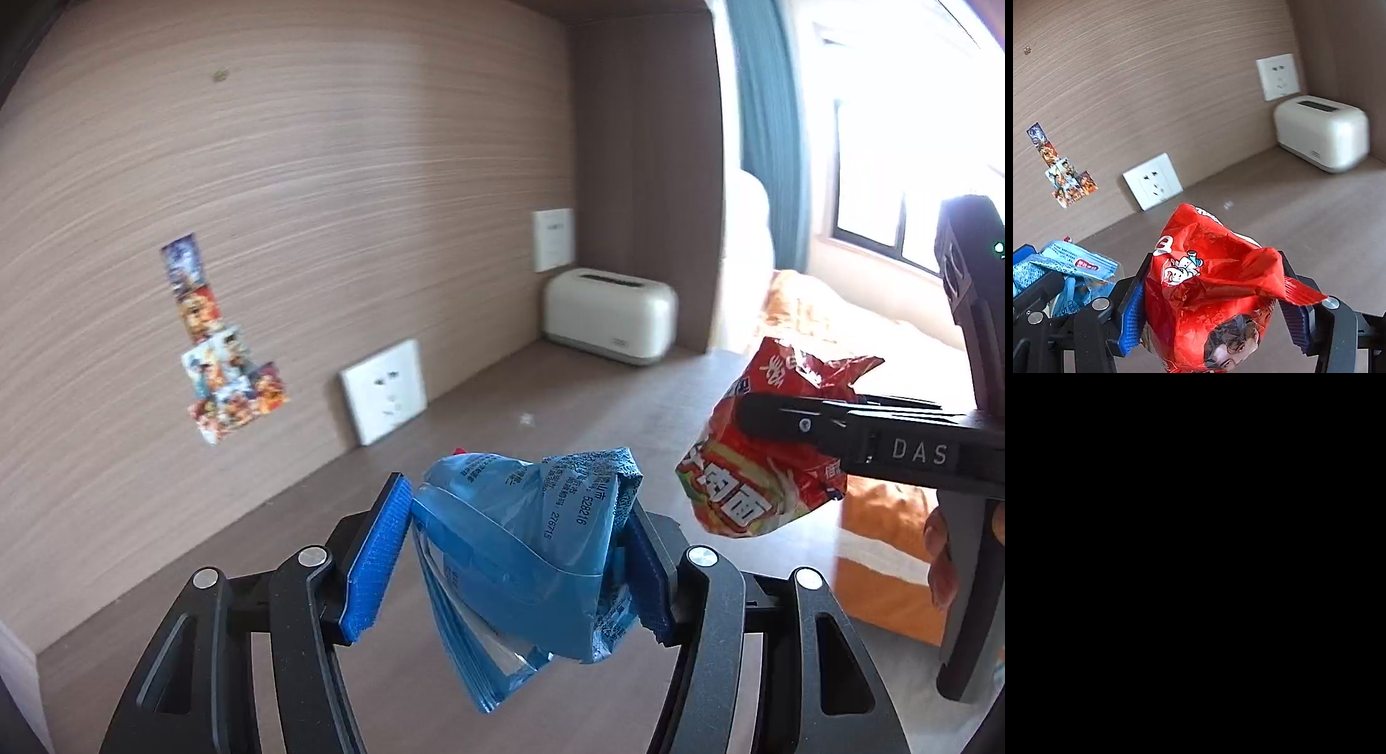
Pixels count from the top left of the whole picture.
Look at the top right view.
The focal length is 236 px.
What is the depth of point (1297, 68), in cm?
40.1
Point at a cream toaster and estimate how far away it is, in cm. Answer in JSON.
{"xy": [1324, 131], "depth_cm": 31.8}
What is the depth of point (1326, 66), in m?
0.349
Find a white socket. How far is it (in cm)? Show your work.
Pixel: (1153, 181)
Endpoints: (1131, 193), (1175, 170)
Apparent size = sqrt((1175 - 1131)^2 + (193 - 170)^2) = 50 px
Real size: about 8.9 cm
Depth = focal length * real size / apparent size = 236 * 8.9 / 50 = 42.0 cm
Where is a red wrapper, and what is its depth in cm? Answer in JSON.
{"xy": [1213, 294], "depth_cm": 8.2}
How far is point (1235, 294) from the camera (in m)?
0.081
